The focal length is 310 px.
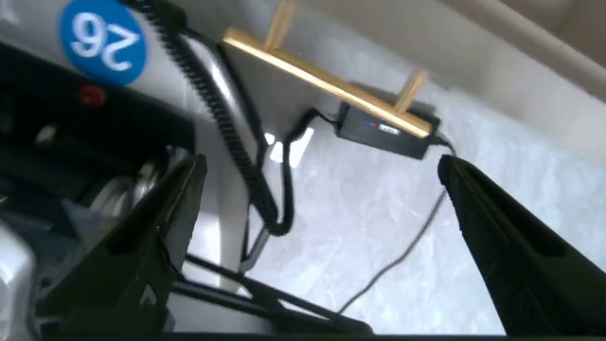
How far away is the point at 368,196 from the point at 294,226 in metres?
0.201

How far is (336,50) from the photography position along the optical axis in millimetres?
588

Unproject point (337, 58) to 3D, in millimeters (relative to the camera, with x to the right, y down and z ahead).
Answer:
(70, -214, 594)

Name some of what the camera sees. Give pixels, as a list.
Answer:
- gold handle (327, 76)

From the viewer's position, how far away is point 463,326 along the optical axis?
3.323 feet

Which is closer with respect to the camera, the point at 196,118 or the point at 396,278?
the point at 196,118

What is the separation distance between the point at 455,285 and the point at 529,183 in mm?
359

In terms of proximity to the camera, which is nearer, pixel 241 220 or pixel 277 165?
pixel 241 220

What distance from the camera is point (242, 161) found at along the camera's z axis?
0.423m

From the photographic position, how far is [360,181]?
0.718 m

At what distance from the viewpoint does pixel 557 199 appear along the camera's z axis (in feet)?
2.547

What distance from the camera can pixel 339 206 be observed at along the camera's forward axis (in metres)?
0.755

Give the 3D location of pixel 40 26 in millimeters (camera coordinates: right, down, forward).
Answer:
(-286, -157, 339)

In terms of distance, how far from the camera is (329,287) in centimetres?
91.4

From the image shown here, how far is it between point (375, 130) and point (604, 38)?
0.409 meters

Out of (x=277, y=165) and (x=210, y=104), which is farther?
(x=277, y=165)

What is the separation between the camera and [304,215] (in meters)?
0.771

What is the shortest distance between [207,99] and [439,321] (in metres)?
1.024
